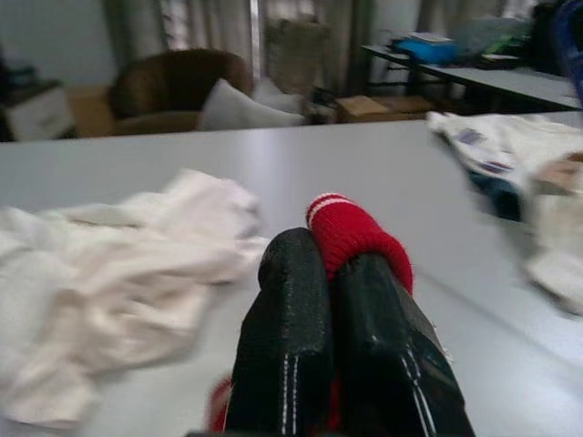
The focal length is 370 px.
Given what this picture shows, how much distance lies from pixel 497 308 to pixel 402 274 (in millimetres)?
289

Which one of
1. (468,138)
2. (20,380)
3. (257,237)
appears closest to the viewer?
(20,380)

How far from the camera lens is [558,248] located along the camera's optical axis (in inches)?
14.13

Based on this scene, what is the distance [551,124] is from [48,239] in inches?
31.08

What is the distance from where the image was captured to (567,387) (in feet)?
0.829

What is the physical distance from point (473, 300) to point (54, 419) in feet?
1.058

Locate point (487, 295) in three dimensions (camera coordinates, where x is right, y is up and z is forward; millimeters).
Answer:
(172, -69, 330)

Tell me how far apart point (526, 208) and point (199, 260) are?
1.190 feet

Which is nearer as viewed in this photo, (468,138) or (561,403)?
(561,403)

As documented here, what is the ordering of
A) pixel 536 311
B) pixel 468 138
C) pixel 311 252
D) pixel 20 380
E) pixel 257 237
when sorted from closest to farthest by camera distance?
pixel 311 252, pixel 20 380, pixel 536 311, pixel 257 237, pixel 468 138

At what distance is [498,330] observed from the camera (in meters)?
0.296

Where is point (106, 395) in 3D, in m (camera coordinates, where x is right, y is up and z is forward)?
(-0.126, -0.119, 0.247)

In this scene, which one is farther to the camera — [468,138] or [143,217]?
[468,138]

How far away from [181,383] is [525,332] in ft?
0.869

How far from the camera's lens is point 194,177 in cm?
46.2

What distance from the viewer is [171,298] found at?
300 mm

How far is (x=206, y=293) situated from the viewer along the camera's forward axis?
318mm

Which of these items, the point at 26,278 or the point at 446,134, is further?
the point at 446,134

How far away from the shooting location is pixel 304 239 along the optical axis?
8.2 centimetres

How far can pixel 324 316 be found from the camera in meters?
0.064

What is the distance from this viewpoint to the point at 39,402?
231mm

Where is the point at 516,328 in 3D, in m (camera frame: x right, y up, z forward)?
(0.179, -0.088, 0.298)
